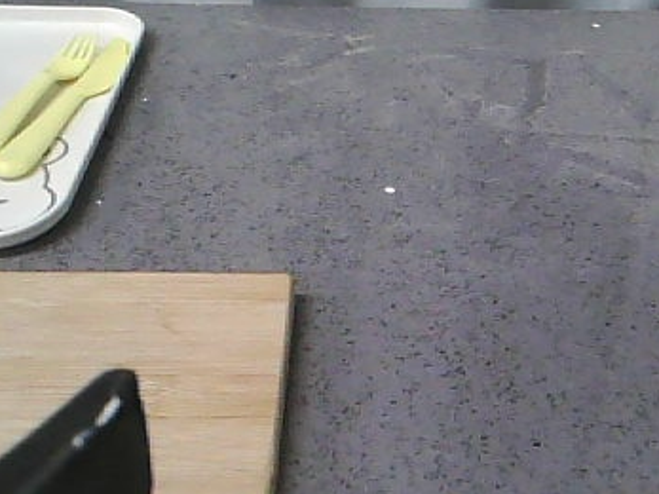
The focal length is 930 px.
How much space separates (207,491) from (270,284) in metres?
0.108

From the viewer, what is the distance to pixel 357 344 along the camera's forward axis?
1.358 ft

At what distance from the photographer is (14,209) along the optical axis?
0.487 meters

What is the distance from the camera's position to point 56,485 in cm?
9.3

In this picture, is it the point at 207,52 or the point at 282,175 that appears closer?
the point at 282,175

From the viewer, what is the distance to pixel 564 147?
1.771ft

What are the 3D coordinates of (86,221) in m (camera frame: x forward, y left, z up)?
(0.486, 0.122, 0.014)

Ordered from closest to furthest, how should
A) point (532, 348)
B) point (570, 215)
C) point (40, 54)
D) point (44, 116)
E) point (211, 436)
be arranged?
point (211, 436)
point (532, 348)
point (570, 215)
point (44, 116)
point (40, 54)

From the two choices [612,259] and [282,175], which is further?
[282,175]

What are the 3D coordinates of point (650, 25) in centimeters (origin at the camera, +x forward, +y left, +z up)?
(67.1, -23.8, 16.4)

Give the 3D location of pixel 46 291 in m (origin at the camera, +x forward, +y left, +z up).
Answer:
(0.419, 0.121, -0.019)

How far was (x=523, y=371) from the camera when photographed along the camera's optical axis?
15.75 inches

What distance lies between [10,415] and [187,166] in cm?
19.6

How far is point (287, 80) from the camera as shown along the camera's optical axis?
1.987 ft

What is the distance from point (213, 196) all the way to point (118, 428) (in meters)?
0.399

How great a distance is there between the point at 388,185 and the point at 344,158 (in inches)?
1.40

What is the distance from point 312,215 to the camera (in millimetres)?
490

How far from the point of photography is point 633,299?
435 millimetres

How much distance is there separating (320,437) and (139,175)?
0.209m

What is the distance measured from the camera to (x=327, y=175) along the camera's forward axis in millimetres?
518

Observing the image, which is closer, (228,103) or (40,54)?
(228,103)

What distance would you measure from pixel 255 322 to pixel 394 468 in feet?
0.284

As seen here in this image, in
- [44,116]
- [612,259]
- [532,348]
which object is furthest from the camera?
[44,116]
